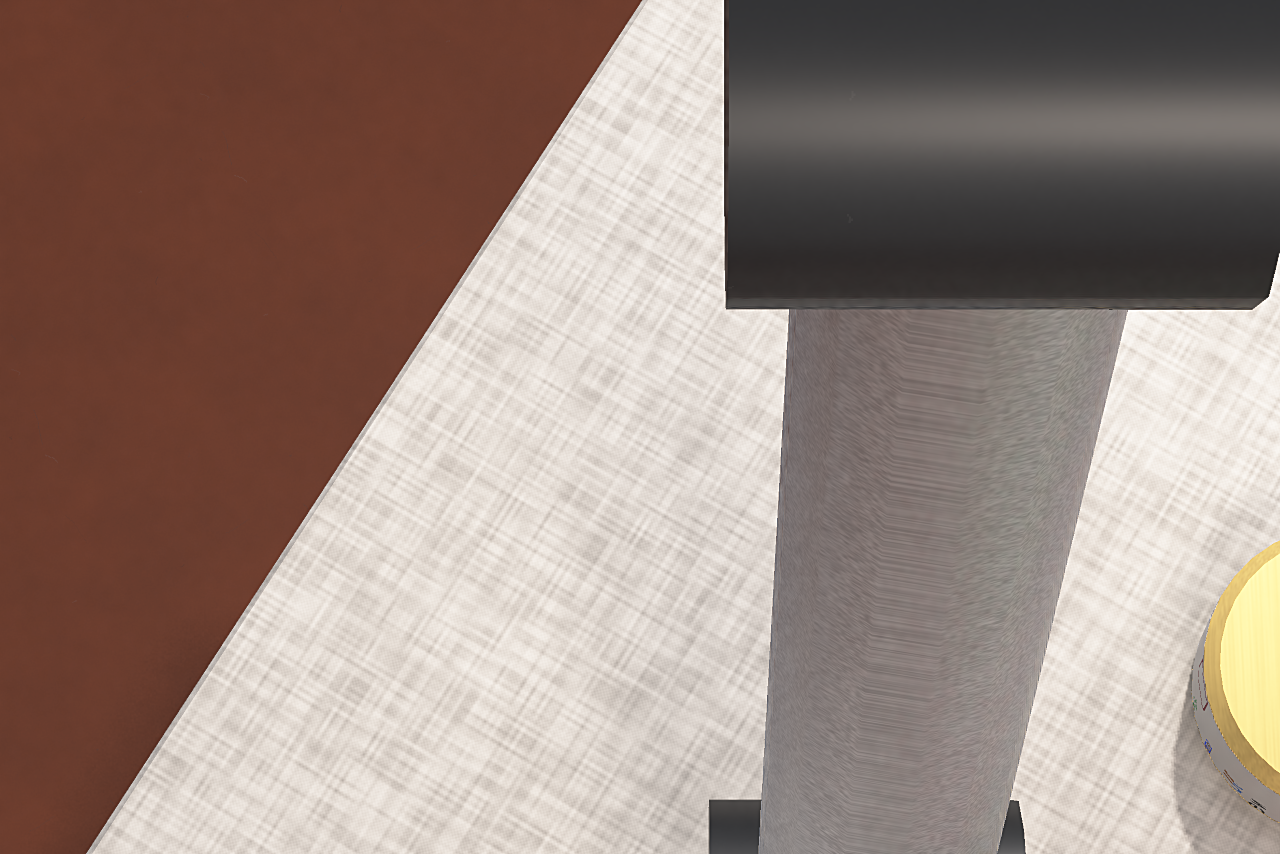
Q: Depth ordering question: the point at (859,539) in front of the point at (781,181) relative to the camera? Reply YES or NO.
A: NO
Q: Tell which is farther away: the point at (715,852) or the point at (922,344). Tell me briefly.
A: Farther: the point at (715,852)
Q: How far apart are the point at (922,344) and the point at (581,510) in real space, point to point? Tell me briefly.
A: Around 0.526m, point to point.
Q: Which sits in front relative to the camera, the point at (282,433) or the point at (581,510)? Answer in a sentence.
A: The point at (581,510) is closest.
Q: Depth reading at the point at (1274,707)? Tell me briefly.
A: Approximately 1.050m.
